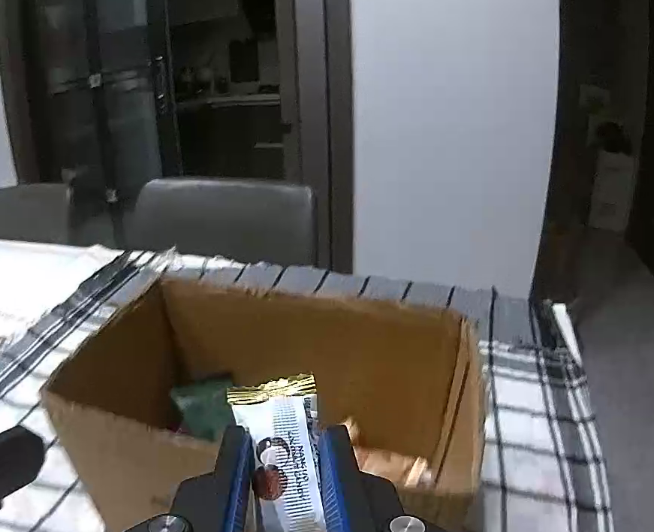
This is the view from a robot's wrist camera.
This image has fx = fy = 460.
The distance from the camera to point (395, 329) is 30.5 cm.
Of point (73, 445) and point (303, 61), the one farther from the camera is point (303, 61).
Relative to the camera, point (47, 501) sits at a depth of 30.0 cm.
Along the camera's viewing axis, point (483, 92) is 119.5 cm out.
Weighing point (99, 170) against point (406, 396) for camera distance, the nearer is point (406, 396).
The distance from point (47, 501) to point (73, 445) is 15.1 cm.
